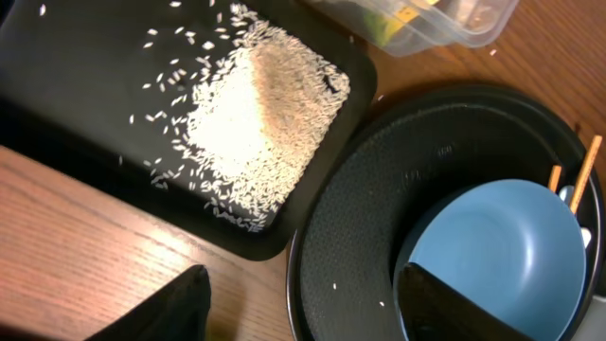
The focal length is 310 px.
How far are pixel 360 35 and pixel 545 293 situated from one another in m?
0.327

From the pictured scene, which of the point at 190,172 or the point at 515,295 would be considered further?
the point at 515,295

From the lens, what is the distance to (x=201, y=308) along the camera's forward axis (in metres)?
0.087

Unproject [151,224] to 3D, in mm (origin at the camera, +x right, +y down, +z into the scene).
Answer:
(-133, 46, 264)

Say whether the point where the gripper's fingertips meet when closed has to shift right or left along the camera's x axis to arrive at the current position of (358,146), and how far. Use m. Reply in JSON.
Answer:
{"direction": "right", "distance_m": 0.050}

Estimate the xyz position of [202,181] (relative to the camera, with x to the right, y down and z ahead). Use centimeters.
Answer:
(-8.9, 0.9, 26.5)

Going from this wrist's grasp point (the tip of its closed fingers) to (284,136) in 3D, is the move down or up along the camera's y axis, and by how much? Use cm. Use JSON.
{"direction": "up", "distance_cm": 6.4}

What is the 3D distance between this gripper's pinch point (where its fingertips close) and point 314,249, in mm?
201

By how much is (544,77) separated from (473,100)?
9.6 centimetres

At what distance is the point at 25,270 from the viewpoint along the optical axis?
249 millimetres

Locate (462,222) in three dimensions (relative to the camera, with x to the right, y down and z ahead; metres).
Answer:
(0.165, 0.053, 0.319)

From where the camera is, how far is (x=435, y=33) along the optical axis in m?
0.198

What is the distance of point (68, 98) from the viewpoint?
0.776ft

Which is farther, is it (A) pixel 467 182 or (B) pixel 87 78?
(A) pixel 467 182

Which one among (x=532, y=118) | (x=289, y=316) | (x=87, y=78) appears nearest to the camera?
(x=87, y=78)

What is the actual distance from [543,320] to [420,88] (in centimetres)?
27.3

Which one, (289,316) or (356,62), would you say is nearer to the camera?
(356,62)

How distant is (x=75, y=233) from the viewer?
25.3 cm

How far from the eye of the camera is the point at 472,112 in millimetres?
307

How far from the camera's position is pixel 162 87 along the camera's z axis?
248mm

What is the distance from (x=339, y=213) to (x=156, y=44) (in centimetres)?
21.2

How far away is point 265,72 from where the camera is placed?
10.30 inches

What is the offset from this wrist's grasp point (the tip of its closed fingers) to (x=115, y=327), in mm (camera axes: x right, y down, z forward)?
(-35, -4, -37)

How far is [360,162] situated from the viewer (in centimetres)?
28.9

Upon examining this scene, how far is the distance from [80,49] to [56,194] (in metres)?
0.117

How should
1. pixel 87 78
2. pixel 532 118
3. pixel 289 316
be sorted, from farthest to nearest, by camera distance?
pixel 532 118
pixel 289 316
pixel 87 78

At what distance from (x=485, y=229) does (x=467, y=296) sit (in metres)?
0.077
